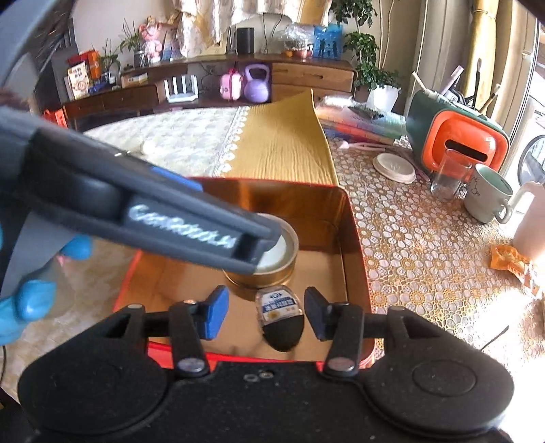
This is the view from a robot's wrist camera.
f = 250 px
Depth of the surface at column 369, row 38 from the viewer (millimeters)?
1178
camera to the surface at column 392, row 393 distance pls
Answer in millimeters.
43
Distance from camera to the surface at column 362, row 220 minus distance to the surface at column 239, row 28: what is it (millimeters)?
-1034
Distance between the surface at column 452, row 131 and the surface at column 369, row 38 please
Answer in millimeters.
1415
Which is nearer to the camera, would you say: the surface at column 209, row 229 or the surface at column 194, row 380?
surface at column 194, row 380
